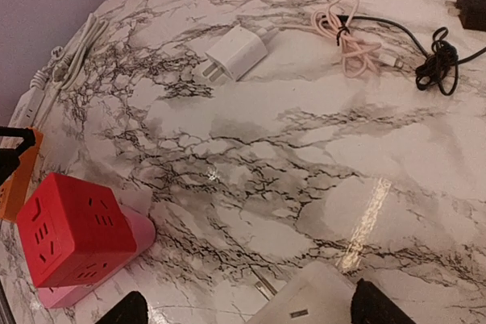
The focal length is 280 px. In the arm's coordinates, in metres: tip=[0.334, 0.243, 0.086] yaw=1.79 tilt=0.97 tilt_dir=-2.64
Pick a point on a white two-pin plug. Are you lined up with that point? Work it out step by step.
White two-pin plug: at (233, 53)
Where the gripper would land, going straight down: (292, 301)
Offset right in the picture: about -0.028 m
Offset up in the picture: about 0.197 m
Picture right, in the arm's axes = (cos(yaw), sin(yaw)) = (cos(1.79), sin(1.79)) = (-0.217, 0.976)
Picture up, in the arm's axes = (-sin(yaw), cos(yaw)) = (-0.976, -0.217)
Move = offset right * picture right + offset up * picture up = -0.028 * (-0.217, 0.976) + 0.197 * (-0.976, -0.217) = (-0.186, -0.070) m
New position = tip + move = (0.334, 0.243) + (-0.186, -0.070) = (0.148, 0.173) m
Length of the move = sqrt((-0.186)^2 + (-0.070)^2) = 0.199 m
Lined up (within 0.02 m)? 0.199 >= 0.02, so no
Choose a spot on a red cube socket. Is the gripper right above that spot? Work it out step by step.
Red cube socket: at (72, 229)
Where the gripper would land, going straight down: (292, 301)
Offset right in the picture: about -0.103 m
Offset up in the picture: about 0.034 m
Picture right, in the arm's axes = (cos(yaw), sin(yaw)) = (cos(1.79), sin(1.79)) = (-0.217, 0.976)
Picture up, in the arm's axes = (-sin(yaw), cos(yaw)) = (-0.976, -0.217)
Move = offset right * picture right + offset up * picture up = -0.103 * (-0.217, 0.976) + 0.034 * (-0.976, -0.217) = (-0.011, -0.108) m
New position = tip + move = (0.334, 0.243) + (-0.011, -0.108) = (0.323, 0.135) m
Length of the move = sqrt((-0.011)^2 + (-0.108)^2) = 0.109 m
Lined up (within 0.02 m)? 0.109 >= 0.02, so no
